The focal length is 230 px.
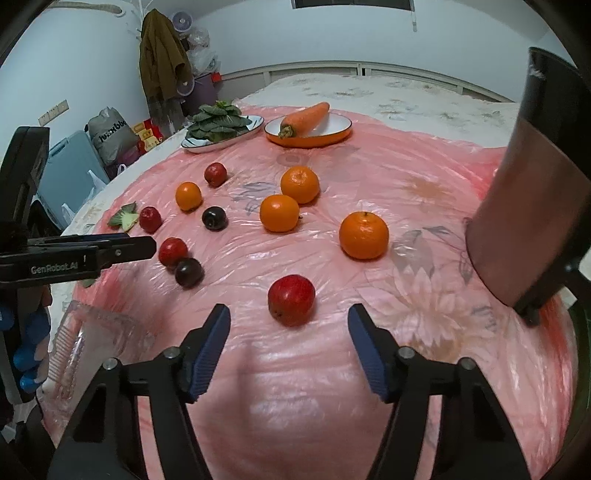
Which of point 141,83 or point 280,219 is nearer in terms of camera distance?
point 280,219

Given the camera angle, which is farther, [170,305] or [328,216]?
[328,216]

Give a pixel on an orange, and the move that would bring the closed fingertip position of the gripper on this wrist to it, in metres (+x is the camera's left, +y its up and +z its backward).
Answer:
(364, 235), offset (-0.061, 0.047, -0.051)

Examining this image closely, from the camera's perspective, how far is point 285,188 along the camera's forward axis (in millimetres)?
251

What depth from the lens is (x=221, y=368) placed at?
0.451 feet

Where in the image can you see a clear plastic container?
(88,343)

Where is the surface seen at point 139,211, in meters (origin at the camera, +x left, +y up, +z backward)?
(0.225, 0.055, -0.286)

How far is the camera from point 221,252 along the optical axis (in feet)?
0.719

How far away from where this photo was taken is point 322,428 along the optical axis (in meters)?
0.102

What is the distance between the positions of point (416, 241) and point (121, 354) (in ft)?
0.970

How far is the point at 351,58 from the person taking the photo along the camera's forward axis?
1.253 m

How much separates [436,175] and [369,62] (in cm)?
168.2

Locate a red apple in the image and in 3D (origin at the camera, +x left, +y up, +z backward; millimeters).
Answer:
(291, 300), at (-2, -34, -147)

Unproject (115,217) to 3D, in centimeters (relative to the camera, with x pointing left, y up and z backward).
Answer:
(27.2, 4.8, -27.8)

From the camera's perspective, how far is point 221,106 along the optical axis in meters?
0.375

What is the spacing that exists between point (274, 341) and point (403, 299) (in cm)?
10.2

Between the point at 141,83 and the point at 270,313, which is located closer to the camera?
the point at 270,313

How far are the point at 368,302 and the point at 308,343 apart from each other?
0.178 feet

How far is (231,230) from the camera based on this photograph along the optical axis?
0.792ft

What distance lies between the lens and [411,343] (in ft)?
0.436
